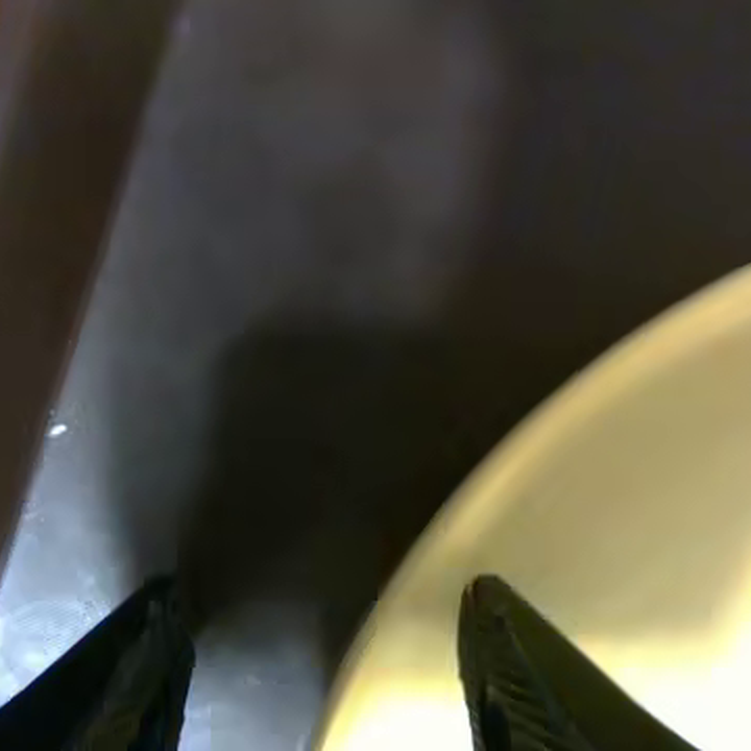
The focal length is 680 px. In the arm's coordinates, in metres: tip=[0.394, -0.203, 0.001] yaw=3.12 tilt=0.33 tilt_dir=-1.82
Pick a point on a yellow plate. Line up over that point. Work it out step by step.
Yellow plate: at (720, 507)
Going straight down, the gripper lands at: (309, 605)
Offset right in the picture ~ 0.055 m
Offset up in the picture ~ 0.017 m
Picture right, in the arm's axes = (cos(yaw), sin(yaw)) = (cos(3.12), sin(3.12)) = (-1.000, 0.022)
Picture up, in the arm's axes = (-sin(yaw), cos(yaw)) = (-0.022, -1.000)
Move = offset right * picture right + offset up * picture up = 0.055 * (-1.000, 0.022) + 0.017 * (-0.022, -1.000) = (-0.055, -0.016) m
Goal = tip + move = (0.394, -0.203) + (-0.055, -0.016) = (0.339, -0.219) m
Length of the move = sqrt((-0.055)**2 + (-0.016)**2) = 0.057 m
Lined up before moving (within 0.02 m)? 0.057 >= 0.02, so no
